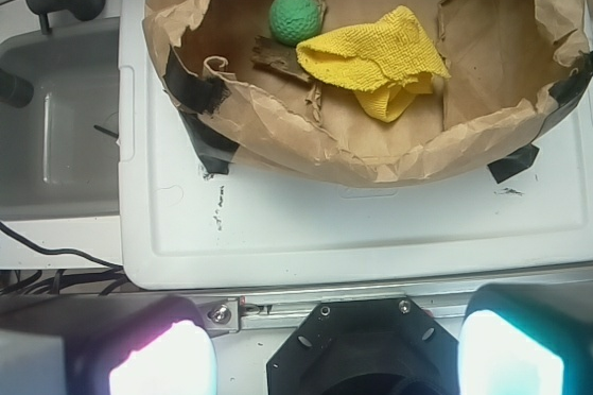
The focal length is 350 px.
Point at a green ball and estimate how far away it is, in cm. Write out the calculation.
Pixel: (295, 18)
Endpoints: (269, 19), (320, 19)
Size in the image = 320 − 269 = 51 px
Physical size ≈ 3.8 cm
Depth = focal length × physical size ÷ size in the image = 350 × 3.8 ÷ 51 = 26.1 cm
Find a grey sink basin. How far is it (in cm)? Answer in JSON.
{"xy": [57, 161], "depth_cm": 36.5}
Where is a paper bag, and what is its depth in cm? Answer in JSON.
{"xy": [505, 30], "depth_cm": 27.7}
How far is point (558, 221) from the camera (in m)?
0.270
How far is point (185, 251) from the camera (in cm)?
28.1
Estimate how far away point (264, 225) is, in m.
0.279
